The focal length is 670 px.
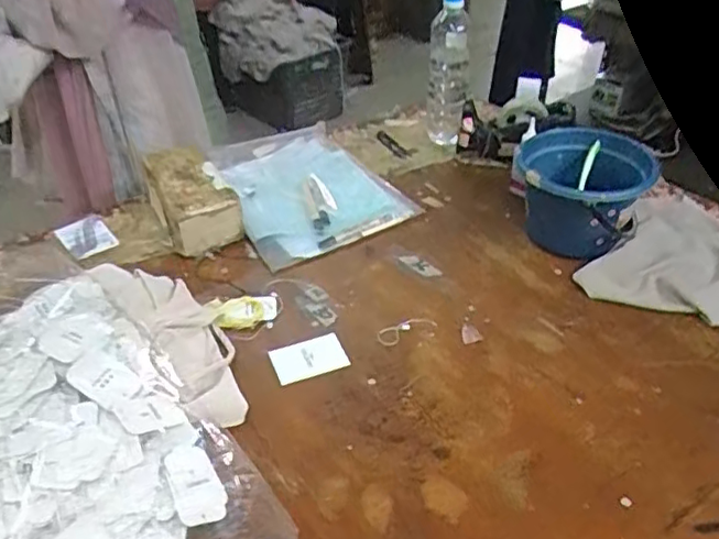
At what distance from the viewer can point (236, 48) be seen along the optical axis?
7.578ft

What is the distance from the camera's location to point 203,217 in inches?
38.88

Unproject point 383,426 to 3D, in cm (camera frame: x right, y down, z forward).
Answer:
(2.8, 18.0, 76.9)

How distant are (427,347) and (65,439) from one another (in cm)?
42.8

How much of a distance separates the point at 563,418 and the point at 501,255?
0.933 ft

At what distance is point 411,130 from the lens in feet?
4.26

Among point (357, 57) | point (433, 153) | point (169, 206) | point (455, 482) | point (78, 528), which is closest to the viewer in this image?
point (78, 528)

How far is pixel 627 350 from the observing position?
32.86 inches

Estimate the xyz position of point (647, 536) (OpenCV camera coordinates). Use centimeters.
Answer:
(28.0, 25.9, 65.0)

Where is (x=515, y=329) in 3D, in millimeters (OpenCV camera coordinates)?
(203, 78, 868)

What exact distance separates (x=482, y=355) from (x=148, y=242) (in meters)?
0.53

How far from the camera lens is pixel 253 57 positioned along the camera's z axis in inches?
92.48

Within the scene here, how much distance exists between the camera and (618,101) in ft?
7.50

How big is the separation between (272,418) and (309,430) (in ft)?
0.16

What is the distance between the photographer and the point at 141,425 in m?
0.71

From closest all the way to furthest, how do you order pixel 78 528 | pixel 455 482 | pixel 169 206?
pixel 78 528
pixel 455 482
pixel 169 206

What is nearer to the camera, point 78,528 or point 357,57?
point 78,528

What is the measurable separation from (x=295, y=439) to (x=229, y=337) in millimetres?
191

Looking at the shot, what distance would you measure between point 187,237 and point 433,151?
1.542ft

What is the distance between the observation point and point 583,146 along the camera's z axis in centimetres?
99.2

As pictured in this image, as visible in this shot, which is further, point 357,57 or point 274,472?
point 357,57

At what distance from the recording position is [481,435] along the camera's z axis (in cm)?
75.0
